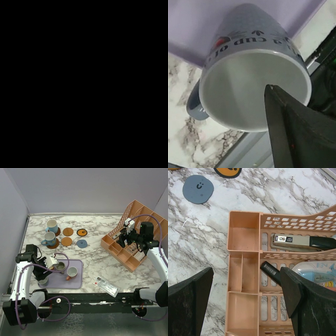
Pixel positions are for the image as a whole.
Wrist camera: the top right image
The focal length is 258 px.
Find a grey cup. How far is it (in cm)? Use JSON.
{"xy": [253, 79], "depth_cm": 18.7}
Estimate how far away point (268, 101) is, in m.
0.142
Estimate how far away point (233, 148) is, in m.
0.334
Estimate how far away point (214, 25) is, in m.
0.230
